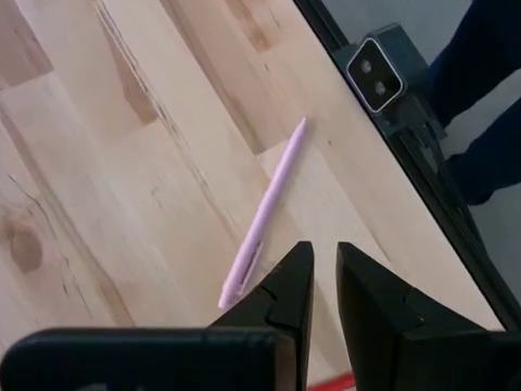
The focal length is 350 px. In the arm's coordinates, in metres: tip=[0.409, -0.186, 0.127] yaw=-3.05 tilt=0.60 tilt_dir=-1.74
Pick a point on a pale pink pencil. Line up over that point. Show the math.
Pale pink pencil: at (264, 213)
Going straight down, the gripper lands at: (279, 271)
Offset right in the image ~ -0.011 m
Offset up in the image ~ 0.039 m
Image right, in the arm's axes = (cos(yaw), sin(yaw)) = (cos(-3.05), sin(-3.05)) = (-0.996, -0.091)
Image up, in the arm's axes = (-sin(yaw), cos(yaw)) = (0.091, -0.996)
Move = offset right * image right + offset up * image up = -0.011 * (-0.996, -0.091) + 0.039 * (0.091, -0.996) = (0.015, -0.038) m
New position = tip + move = (0.409, -0.186) + (0.015, -0.038) = (0.424, -0.224) m
Distance to move = sqrt(0.015**2 + (-0.038)**2) = 0.041 m
Lined up to begin with (within 0.02 m)? 0.041 >= 0.02, so no
